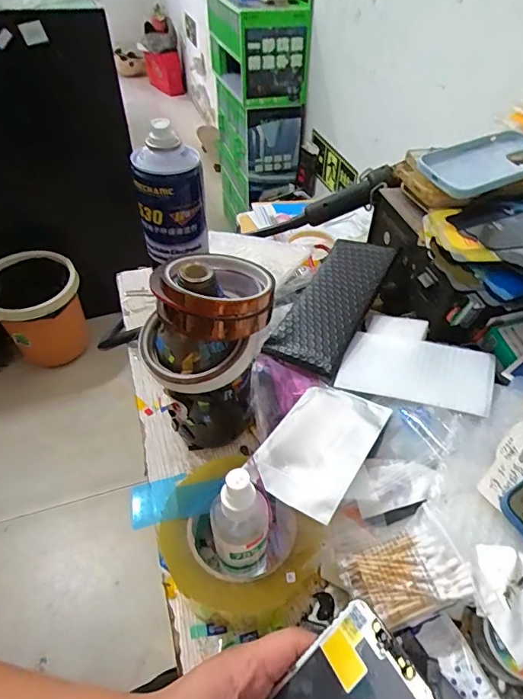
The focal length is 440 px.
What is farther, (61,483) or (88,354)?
(88,354)

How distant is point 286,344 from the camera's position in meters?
0.466

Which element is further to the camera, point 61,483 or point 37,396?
point 37,396

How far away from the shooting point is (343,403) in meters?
0.409

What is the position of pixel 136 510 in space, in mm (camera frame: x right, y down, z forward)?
(-95, 123, 334)

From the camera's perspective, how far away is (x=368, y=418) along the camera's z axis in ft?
1.286

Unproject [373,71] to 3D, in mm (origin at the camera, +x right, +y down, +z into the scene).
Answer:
(323, -794, 1276)

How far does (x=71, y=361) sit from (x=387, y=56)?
134.1 cm

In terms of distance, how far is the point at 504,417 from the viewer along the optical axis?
37.9 cm

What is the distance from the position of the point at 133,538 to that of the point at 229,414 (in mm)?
839

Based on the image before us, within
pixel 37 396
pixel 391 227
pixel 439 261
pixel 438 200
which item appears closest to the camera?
pixel 439 261

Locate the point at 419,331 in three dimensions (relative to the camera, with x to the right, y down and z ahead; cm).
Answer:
(16.5, -1.9, 44.8)

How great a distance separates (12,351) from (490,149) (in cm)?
145.9

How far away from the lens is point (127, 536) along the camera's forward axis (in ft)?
3.517

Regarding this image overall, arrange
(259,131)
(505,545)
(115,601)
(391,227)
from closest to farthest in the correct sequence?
(505,545)
(391,227)
(115,601)
(259,131)

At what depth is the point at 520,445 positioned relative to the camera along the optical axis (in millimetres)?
362

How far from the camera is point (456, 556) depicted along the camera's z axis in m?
0.309

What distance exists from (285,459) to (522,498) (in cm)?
19.1

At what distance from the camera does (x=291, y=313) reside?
0.492 m

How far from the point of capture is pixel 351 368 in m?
0.437

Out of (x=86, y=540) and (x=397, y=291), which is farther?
(x=86, y=540)

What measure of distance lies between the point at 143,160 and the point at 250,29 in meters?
1.269

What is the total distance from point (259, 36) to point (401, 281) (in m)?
1.261
